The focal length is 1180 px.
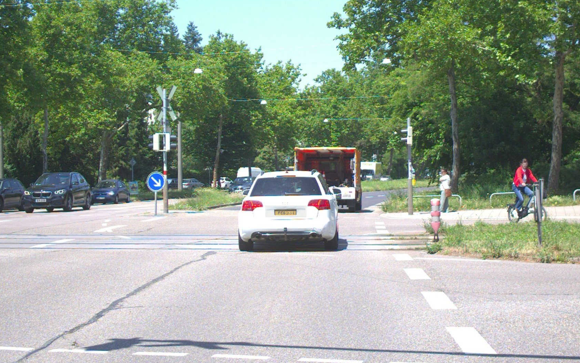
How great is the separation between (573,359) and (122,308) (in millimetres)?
5260

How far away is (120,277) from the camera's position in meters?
15.8

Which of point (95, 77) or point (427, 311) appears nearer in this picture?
point (427, 311)

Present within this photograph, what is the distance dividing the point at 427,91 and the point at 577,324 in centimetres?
4994

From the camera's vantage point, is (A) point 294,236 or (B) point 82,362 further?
(A) point 294,236

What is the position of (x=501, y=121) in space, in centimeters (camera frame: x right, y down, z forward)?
(1036, -291, 5735)

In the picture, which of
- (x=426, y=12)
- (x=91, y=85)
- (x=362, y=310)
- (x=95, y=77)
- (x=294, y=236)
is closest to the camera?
(x=362, y=310)

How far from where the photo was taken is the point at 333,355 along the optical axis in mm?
9294

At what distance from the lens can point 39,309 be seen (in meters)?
12.4

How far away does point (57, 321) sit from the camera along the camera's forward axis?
11.3 m

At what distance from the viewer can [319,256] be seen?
62.5 ft

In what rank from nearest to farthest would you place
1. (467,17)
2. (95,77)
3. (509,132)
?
(467,17) < (509,132) < (95,77)

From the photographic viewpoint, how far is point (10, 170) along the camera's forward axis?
76.7 meters

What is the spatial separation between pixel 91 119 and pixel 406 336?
228 feet

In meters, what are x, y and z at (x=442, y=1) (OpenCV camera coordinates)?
(6.71, -7.88, 51.79)

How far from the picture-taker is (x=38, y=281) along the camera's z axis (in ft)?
50.0

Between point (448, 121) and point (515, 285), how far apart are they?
156 feet

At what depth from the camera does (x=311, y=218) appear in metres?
19.6

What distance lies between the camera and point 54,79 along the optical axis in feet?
200

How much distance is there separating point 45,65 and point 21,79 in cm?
162

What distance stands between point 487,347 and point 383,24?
42741 mm

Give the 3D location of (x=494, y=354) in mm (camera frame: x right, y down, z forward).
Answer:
(1599, 1341, 9180)

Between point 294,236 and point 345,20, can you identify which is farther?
point 345,20
